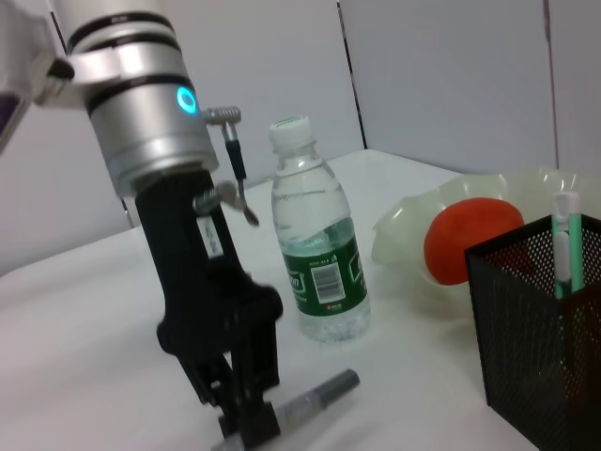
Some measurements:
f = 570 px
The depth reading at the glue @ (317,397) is 0.352 m.
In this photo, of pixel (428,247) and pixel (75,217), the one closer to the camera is pixel (428,247).
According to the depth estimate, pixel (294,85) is 0.902 m from the camera.
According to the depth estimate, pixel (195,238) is 0.310 m from the camera.
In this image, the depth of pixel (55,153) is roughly 0.812 m.
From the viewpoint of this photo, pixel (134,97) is 0.302 m away.
